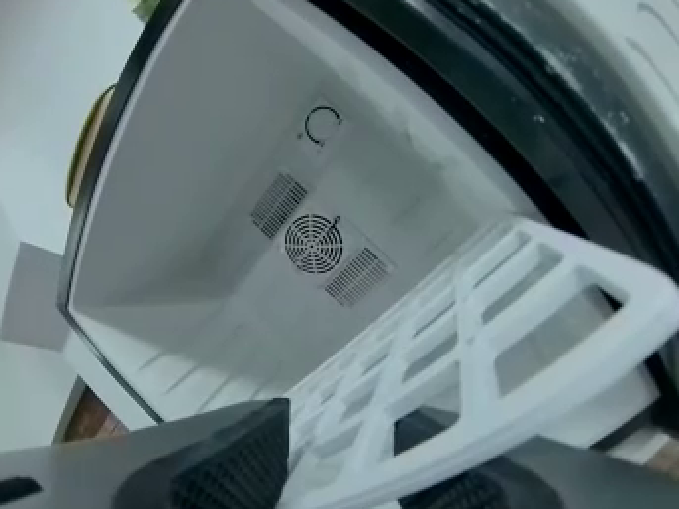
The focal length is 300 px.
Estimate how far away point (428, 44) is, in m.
0.092
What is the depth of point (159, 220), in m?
0.290
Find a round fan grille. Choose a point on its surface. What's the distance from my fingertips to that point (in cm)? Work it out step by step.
Where the fingertips would meet: at (318, 404), depth ≈ 10.7 cm
Round fan grille: at (311, 236), depth ≈ 38.0 cm
Forward = object depth - fingertip depth = 38.0 - 10.7 = 27.3 cm
Right of the fingertips ≈ -2.6 cm
Down from the fingertips ≈ -8.8 cm
Total distance = √(forward² + right² + down²) = √(27.3² + (-2.6)² + (-8.8)²) = 28.8 cm
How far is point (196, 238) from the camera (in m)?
0.393
